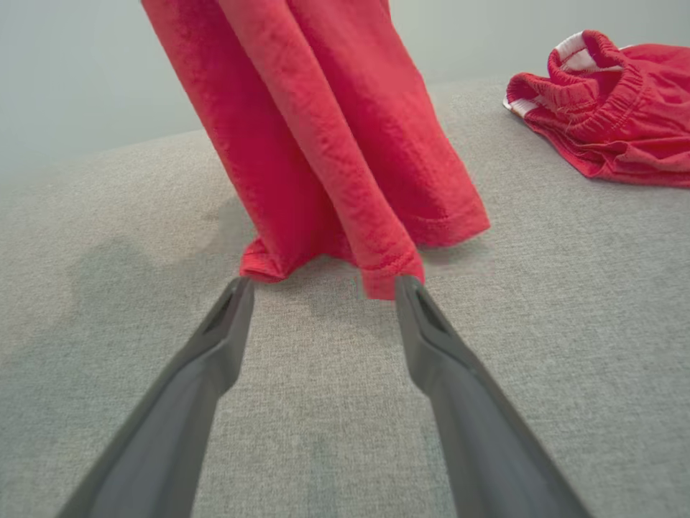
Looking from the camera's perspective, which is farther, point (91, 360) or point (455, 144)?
point (455, 144)

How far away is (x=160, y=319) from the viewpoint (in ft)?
0.666

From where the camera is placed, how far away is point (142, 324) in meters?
0.202

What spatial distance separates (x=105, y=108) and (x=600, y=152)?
2.766 ft

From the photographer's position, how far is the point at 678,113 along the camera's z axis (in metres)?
0.228

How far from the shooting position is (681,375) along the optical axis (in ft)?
0.514

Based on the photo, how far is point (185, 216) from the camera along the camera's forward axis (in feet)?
0.890

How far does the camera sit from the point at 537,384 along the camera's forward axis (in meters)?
0.160

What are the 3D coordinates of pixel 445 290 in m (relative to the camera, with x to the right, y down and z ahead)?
(0.054, 0.017, 0.196)

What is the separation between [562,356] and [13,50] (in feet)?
3.098

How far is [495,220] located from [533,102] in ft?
0.474

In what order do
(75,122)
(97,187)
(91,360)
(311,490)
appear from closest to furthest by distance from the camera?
(311,490), (91,360), (97,187), (75,122)

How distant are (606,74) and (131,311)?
0.356m

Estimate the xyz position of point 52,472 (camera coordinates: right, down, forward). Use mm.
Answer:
(-142, 104, 155)

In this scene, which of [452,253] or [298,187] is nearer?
[298,187]

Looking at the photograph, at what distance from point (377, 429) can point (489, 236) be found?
130mm

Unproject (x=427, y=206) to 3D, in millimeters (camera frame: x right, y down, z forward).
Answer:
(44, -28, 195)

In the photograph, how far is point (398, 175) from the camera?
0.190m

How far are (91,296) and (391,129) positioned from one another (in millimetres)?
218

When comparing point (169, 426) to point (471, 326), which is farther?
point (471, 326)

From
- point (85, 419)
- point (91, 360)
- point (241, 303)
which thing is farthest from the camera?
point (91, 360)

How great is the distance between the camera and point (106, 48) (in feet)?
2.015

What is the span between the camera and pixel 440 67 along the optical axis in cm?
63.6
